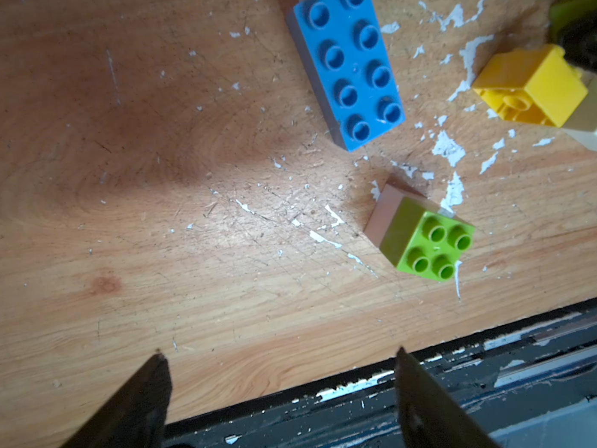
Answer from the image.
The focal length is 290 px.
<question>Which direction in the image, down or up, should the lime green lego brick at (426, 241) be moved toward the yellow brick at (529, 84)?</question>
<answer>up</answer>
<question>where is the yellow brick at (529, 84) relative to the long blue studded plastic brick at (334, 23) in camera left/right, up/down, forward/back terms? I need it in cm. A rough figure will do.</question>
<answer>9 right, then 2 down, then 1 forward</answer>
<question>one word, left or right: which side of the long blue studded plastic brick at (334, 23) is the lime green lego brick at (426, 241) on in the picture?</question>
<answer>right</answer>
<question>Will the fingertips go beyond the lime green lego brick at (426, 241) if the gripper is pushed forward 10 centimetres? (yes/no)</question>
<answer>Yes.</answer>
